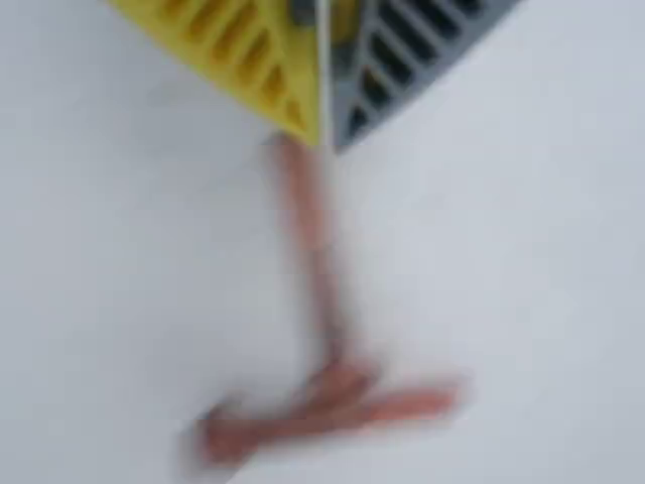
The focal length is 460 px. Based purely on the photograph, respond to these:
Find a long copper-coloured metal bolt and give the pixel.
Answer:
(313, 243)

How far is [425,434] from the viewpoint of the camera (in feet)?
0.67
